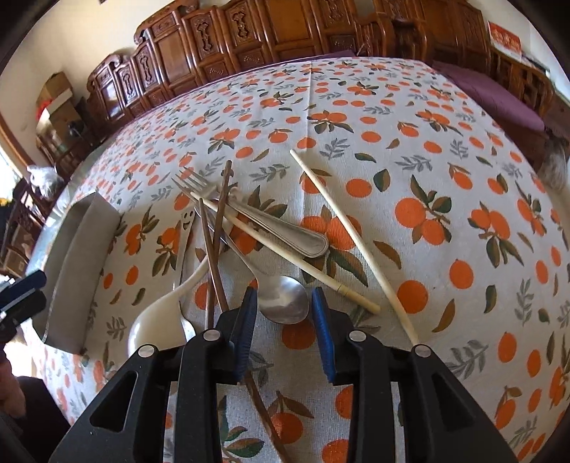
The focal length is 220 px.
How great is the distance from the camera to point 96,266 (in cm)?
19.2

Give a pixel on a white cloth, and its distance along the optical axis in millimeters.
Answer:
[445, 171], 153 millimeters

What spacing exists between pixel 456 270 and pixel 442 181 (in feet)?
0.274

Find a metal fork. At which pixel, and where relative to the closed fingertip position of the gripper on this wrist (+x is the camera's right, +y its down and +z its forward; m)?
(257, 217), offset (-0.022, -0.054, 0.041)

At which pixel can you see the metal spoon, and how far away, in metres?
(283, 301), 0.126 metres

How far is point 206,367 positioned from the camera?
2.38 inches

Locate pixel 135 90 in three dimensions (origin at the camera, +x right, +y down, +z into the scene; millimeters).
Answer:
(-1049, -1066, 1010)

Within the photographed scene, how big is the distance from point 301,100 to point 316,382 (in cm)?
33.3

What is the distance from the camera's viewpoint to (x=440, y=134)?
0.179m

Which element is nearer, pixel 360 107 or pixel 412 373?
pixel 412 373

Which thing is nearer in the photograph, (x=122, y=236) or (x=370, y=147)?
(x=370, y=147)

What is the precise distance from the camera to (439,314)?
0.103m

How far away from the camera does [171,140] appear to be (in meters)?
0.326

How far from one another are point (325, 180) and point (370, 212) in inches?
1.96

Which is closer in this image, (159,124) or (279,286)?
(279,286)

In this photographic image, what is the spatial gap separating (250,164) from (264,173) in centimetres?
2.4

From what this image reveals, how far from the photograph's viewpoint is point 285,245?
0.508 ft

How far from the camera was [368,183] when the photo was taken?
0.166 meters

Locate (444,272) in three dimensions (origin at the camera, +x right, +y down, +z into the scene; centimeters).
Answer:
(10.5, 2.1, 11.4)

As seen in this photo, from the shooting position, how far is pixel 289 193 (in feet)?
0.590
